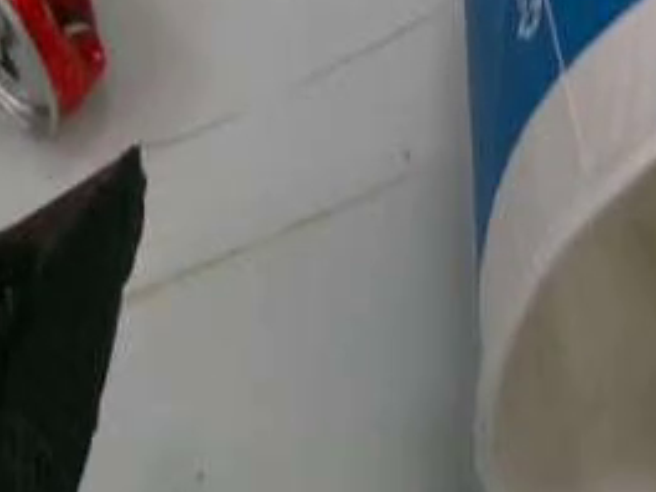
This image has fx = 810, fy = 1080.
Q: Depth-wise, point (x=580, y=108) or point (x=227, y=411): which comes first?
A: point (x=580, y=108)
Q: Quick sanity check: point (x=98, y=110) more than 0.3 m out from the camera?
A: no
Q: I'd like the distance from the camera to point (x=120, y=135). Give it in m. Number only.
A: 0.222
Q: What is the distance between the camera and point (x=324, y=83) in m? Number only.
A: 0.212
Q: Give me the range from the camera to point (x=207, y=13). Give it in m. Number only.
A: 0.238
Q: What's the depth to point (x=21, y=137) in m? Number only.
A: 0.233
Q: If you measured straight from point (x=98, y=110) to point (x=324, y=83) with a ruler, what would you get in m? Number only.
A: 0.067
